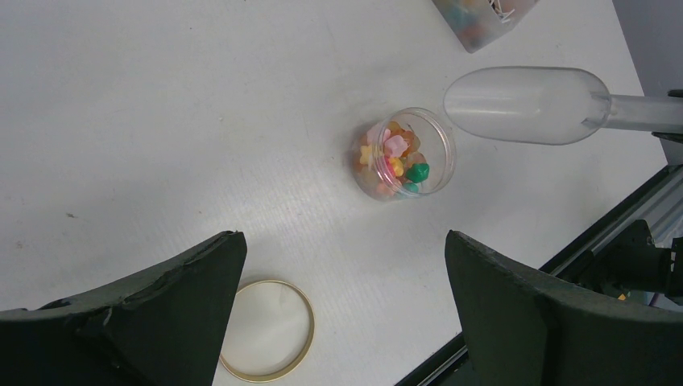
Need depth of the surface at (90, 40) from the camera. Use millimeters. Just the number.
266

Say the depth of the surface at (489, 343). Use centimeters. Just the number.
10.3

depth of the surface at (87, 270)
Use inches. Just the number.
9.9

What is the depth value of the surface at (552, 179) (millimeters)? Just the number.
470

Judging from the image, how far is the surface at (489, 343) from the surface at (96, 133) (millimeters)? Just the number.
297

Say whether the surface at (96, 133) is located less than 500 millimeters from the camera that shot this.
Yes

